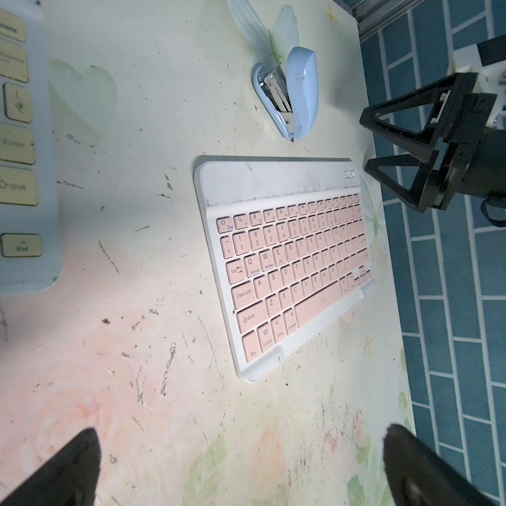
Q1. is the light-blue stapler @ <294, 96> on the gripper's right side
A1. Yes

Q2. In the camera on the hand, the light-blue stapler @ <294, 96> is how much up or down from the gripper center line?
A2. 9.6 centimetres up

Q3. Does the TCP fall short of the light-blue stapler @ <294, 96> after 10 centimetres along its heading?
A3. Yes

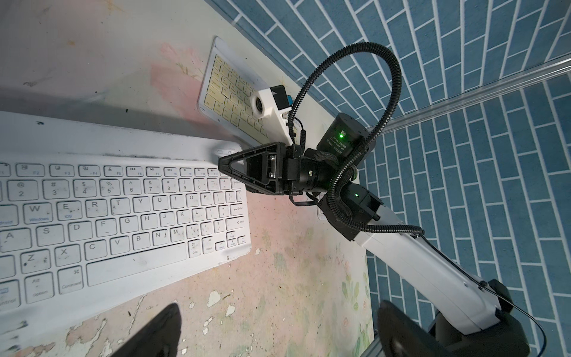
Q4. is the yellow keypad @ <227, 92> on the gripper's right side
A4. No

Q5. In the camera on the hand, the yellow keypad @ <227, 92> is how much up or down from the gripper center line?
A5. 7.2 centimetres up

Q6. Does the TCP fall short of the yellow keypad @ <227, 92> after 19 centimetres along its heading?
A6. Yes

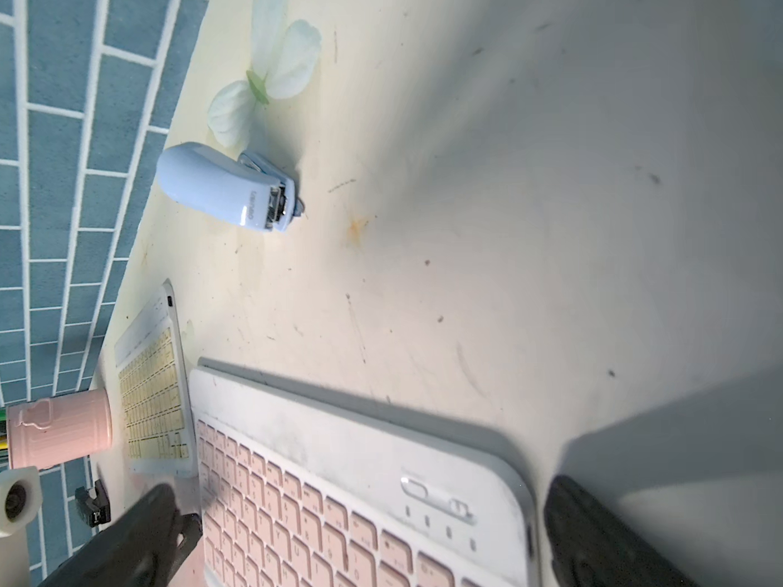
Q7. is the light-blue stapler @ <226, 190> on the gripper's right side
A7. No

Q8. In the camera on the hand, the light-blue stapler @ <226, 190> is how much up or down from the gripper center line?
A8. 4.9 centimetres up

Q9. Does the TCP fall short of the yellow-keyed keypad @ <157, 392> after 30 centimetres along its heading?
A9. No

